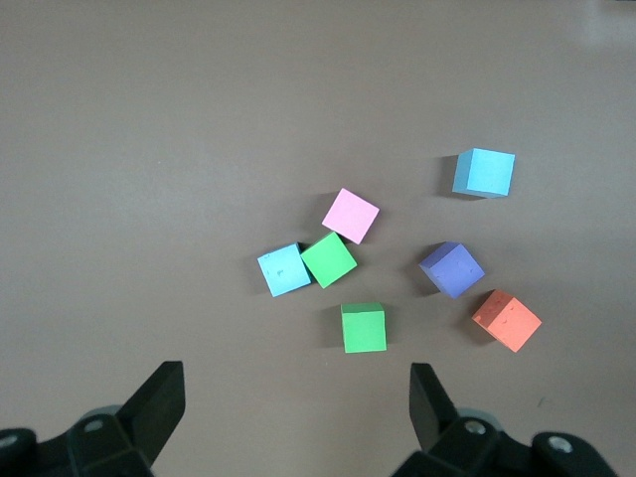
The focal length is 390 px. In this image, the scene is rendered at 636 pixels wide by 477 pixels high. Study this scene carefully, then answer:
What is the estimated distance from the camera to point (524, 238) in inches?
24.46

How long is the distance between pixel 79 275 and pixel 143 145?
232mm

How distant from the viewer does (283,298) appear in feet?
2.039

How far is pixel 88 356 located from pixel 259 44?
22.39 inches

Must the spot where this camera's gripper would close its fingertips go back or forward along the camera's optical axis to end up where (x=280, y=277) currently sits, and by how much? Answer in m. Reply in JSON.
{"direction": "forward", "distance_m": 0.394}

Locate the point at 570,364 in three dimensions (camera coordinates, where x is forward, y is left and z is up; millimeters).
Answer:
(636, -416, -202)

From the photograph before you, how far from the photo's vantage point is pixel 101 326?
0.619 metres

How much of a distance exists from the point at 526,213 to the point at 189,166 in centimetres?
54.4

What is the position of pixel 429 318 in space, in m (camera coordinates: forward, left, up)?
(0.627, -0.177, -0.123)

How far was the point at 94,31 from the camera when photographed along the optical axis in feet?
1.928

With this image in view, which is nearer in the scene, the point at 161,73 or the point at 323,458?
the point at 161,73

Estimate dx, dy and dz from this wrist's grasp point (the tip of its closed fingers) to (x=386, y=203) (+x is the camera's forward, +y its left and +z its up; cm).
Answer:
(45.0, -11.4, 12.5)

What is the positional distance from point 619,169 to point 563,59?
0.198 metres

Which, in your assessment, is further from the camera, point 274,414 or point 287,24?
point 274,414

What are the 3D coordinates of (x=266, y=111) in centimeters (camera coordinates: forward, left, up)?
(60.1, 8.5, 20.5)

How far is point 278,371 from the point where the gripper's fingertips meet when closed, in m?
0.491

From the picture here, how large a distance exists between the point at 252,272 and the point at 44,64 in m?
0.455

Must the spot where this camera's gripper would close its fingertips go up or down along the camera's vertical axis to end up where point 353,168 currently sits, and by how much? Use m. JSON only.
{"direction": "up", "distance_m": 0.180}

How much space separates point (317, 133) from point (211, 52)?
207 mm

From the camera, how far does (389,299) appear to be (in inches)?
24.59

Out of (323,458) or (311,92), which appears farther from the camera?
(323,458)

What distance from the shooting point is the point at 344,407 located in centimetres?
63.4

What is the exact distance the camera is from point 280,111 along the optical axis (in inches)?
23.68

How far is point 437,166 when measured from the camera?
0.612m

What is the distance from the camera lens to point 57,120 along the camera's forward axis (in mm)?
596
